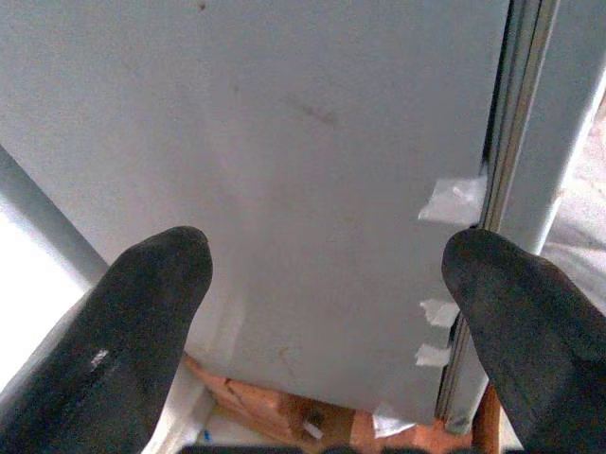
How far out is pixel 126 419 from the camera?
0.202 feet

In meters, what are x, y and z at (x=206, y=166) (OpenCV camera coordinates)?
(-0.077, -0.046, 0.301)

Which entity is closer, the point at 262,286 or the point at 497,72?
the point at 497,72

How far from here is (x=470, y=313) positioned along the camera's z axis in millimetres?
92

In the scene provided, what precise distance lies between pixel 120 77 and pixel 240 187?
11.2 centimetres

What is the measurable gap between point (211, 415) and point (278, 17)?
78.9cm

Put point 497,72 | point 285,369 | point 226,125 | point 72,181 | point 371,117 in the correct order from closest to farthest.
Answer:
1. point 497,72
2. point 371,117
3. point 226,125
4. point 72,181
5. point 285,369

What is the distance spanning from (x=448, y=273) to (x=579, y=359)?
4.5cm

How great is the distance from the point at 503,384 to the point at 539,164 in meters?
0.18

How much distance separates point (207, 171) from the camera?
0.30m

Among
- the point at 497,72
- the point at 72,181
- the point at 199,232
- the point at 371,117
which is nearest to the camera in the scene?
the point at 199,232

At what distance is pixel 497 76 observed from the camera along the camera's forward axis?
0.620 ft

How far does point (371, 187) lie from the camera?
0.860ft

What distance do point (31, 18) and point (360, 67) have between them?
8.59 inches

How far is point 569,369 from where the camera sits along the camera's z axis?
60mm

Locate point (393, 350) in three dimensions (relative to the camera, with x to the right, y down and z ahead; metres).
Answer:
(0.093, 0.132, 0.411)

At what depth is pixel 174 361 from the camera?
3.16 inches

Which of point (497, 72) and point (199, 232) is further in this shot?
point (497, 72)

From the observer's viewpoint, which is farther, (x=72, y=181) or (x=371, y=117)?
(x=72, y=181)

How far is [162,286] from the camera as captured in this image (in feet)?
0.24

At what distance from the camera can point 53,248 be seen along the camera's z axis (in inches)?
18.36

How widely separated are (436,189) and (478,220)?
38mm

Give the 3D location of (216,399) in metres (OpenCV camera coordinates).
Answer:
(-0.181, 0.351, 0.778)
